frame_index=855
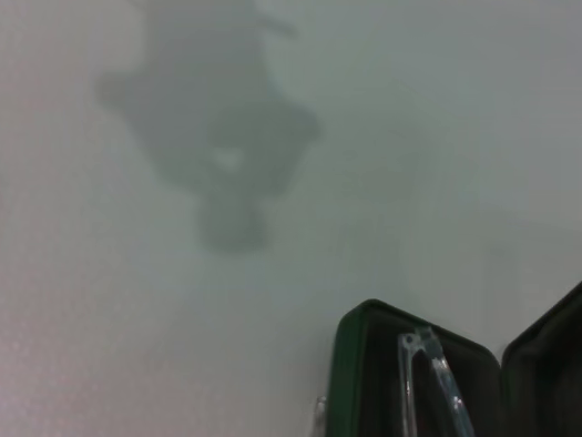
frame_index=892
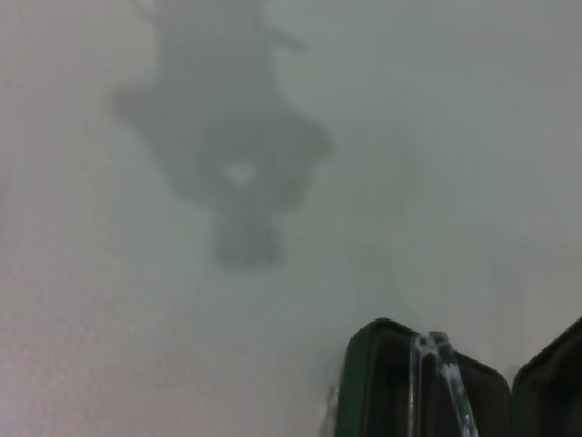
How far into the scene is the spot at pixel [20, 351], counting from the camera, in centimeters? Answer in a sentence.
The photo places the spot at pixel [20, 351] at a depth of 20.8 cm.
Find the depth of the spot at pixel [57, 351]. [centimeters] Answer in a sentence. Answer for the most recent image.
Looking through the camera, the spot at pixel [57, 351] is about 21.2 cm away.
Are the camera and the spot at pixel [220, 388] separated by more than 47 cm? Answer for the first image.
No
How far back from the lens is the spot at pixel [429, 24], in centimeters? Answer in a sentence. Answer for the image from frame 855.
Looking through the camera, the spot at pixel [429, 24] is about 37.8 cm away.
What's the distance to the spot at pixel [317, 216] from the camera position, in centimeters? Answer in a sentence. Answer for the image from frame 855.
From where the picture was taken, the spot at pixel [317, 216] is about 27.8 cm away.
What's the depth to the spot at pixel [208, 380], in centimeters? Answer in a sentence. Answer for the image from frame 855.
The camera's distance to the spot at pixel [208, 380] comes out to 22.6 cm.
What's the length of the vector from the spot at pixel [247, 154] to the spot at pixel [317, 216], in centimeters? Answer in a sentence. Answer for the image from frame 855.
As the crow flies, the spot at pixel [247, 154] to the spot at pixel [317, 216] is 3.9 cm.
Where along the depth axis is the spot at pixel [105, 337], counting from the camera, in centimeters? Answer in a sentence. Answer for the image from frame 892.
The estimated depth of the spot at pixel [105, 337] from the camera is 22.0 cm.
